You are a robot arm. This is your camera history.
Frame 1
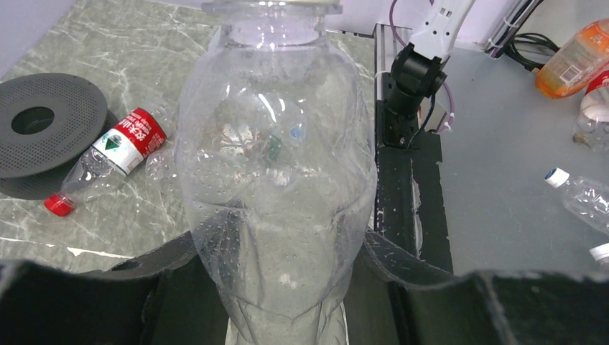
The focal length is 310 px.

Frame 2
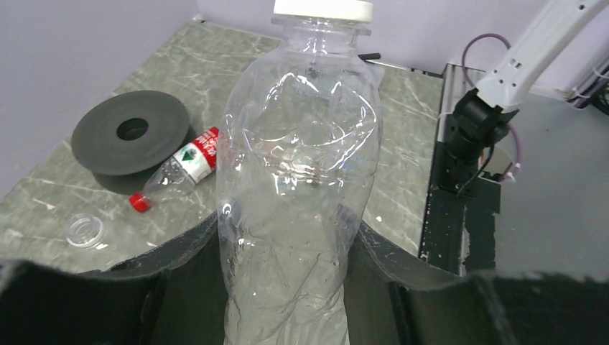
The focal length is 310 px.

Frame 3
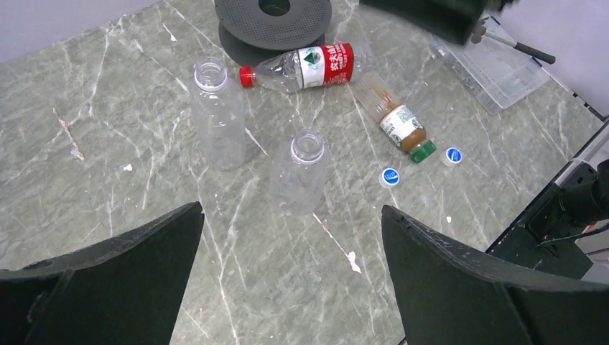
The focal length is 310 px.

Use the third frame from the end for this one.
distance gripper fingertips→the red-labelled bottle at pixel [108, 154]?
About 41.2 cm

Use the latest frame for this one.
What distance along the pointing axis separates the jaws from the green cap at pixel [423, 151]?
About 26.4 cm

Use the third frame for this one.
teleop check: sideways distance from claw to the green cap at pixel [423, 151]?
19.5 cm right

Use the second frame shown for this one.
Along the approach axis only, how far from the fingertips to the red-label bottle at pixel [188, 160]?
About 26.8 cm

